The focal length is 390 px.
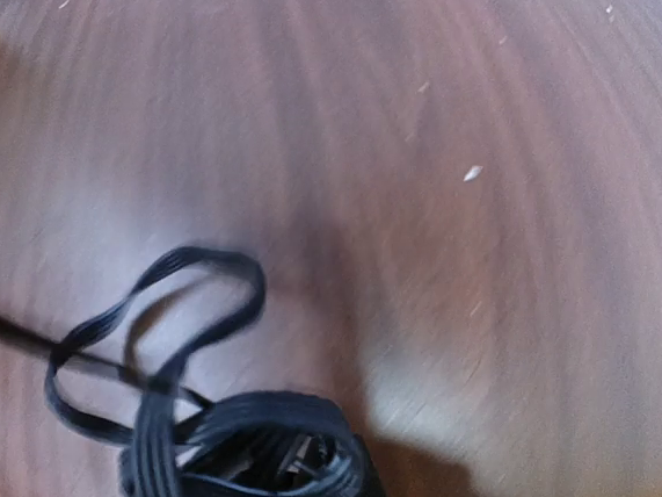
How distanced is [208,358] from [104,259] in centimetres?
5.1

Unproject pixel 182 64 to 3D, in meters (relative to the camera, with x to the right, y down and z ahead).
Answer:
(-0.062, -0.076, 0.144)

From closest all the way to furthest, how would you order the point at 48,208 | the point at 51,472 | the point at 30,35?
the point at 51,472
the point at 48,208
the point at 30,35

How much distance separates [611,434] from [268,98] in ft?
0.555

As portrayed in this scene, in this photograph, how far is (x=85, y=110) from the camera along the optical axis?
14.0 centimetres

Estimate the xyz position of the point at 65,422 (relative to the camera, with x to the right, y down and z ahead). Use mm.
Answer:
(-91, 60, 105)

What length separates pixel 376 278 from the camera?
11.6 centimetres

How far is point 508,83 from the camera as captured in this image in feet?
0.445

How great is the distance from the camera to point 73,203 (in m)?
0.127

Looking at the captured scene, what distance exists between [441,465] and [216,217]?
10.3 cm

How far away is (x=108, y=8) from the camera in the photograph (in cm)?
16.1

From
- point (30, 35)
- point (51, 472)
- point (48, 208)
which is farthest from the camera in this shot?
point (30, 35)

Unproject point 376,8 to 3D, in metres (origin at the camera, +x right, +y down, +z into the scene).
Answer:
(0.020, -0.104, 0.149)

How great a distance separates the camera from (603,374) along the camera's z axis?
10.4cm

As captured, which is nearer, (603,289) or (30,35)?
(603,289)

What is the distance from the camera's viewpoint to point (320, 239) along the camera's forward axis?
120 millimetres

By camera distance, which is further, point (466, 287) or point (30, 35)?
point (30, 35)

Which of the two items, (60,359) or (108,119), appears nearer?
(60,359)

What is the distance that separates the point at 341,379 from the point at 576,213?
98mm

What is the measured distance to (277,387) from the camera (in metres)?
0.108

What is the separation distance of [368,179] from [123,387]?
4.09 inches

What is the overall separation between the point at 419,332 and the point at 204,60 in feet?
0.431

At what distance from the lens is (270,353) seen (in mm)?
111
